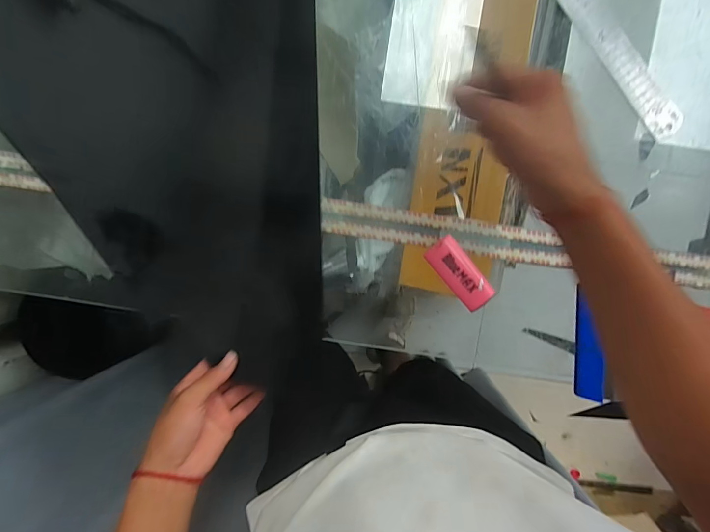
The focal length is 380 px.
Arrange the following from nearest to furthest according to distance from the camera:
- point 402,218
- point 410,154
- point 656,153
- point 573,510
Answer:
point 573,510 < point 402,218 < point 410,154 < point 656,153

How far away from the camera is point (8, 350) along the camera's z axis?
106.2cm

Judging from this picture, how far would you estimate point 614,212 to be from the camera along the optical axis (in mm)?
271

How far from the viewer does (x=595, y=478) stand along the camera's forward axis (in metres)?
1.378

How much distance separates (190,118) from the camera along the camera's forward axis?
1402 millimetres

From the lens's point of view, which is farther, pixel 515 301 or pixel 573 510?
pixel 515 301

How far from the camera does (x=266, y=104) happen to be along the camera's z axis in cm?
157.0

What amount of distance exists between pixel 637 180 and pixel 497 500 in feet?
4.804

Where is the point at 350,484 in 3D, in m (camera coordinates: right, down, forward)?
(-0.003, 0.172, 0.303)

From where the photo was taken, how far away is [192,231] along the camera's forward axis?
57.29 inches

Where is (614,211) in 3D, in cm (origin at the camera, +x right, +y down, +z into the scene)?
(18.3, -3.9, 27.1)

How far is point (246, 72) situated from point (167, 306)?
3.074ft

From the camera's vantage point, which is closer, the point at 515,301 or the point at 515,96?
the point at 515,96

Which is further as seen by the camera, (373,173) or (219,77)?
(219,77)

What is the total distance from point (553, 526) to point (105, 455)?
81.2 centimetres

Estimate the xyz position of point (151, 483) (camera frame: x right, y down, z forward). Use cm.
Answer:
(-19.3, 20.7, 36.6)

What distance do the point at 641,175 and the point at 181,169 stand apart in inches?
64.31

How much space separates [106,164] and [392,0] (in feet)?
3.152

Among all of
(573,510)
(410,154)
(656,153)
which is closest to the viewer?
(573,510)

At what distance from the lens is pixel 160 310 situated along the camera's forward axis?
1338 millimetres

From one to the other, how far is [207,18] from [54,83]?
0.576 m

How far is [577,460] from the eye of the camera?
4.619 ft

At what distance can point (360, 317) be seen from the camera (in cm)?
127.8
